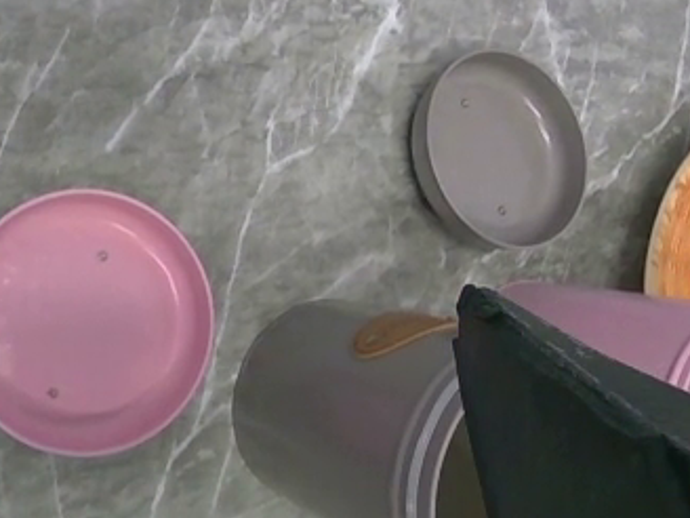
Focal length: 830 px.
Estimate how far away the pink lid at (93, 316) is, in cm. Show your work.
Actual size ≈ 11.3 cm
Edge pixels: (82, 191), (106, 453)
Apparent size = √((106 - 82)² + (453 - 191)²) = 263 px
Distance from the camera = focal length × actual size / apparent size = 830 × 11.3 / 263 = 35.7 cm
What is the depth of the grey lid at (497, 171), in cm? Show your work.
Actual size ≈ 10.9 cm
Edge pixels: (497, 51), (497, 245)
Apparent size = 245 - 51 = 194 px
Distance from the camera = focal length × actual size / apparent size = 830 × 10.9 / 194 = 46.6 cm
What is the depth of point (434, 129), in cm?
45.3
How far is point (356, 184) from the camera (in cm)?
44.0
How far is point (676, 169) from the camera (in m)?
0.506
